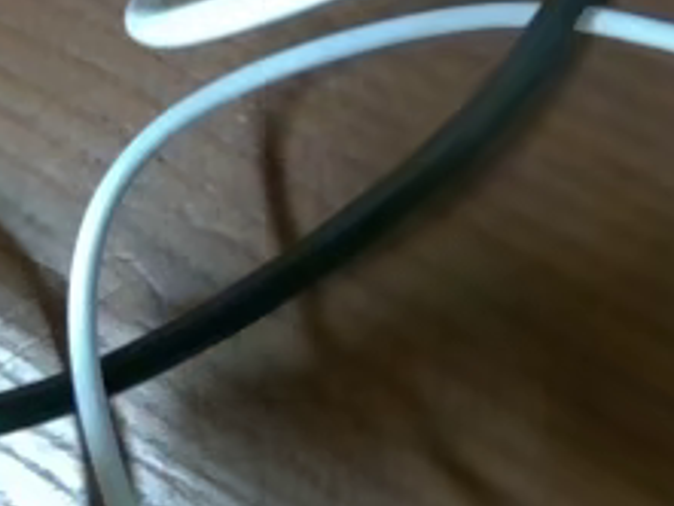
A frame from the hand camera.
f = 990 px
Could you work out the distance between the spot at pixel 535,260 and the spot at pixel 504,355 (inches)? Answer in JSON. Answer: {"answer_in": 0.5}
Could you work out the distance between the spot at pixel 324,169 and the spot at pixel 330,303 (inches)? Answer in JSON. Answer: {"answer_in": 0.7}
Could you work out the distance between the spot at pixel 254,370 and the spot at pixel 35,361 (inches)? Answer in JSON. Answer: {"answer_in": 1.2}
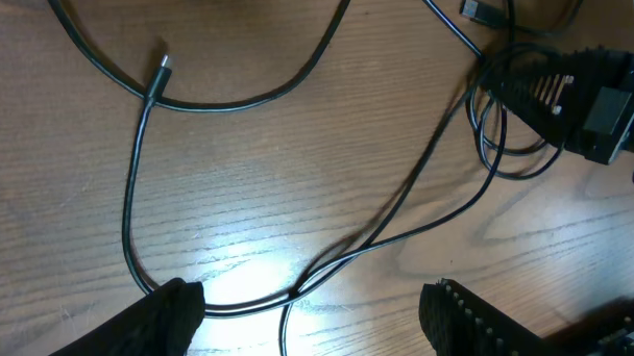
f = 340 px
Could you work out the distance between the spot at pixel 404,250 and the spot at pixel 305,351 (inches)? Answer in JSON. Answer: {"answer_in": 4.7}
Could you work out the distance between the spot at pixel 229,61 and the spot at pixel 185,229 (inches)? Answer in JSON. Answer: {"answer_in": 4.7}
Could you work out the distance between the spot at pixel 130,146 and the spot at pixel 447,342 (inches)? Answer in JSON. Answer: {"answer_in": 8.3}
